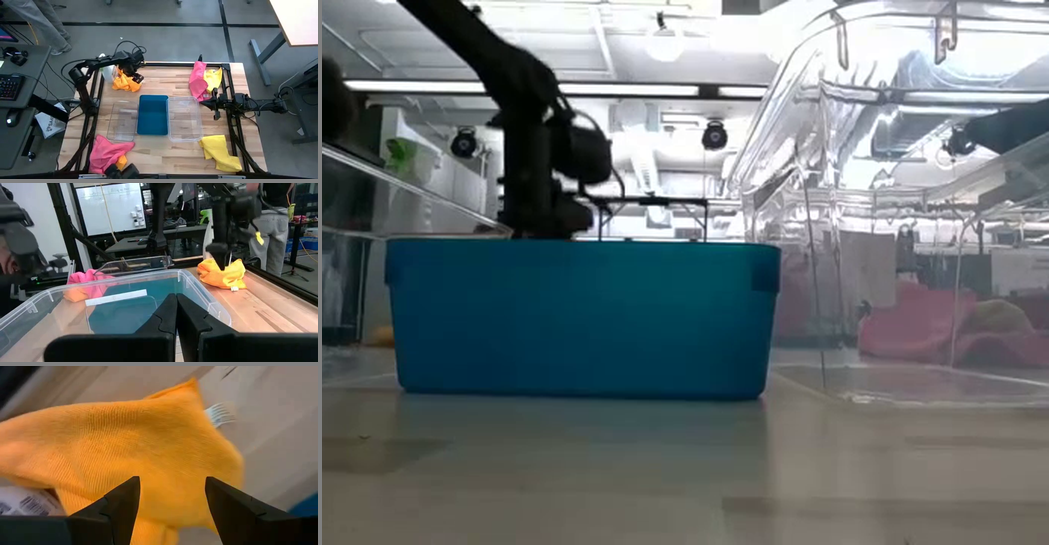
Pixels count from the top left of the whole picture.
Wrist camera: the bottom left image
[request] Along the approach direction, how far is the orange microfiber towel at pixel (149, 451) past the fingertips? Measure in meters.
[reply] 0.048 meters
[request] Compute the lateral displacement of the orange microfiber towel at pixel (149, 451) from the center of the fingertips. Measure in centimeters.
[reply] 2.0 centimeters left
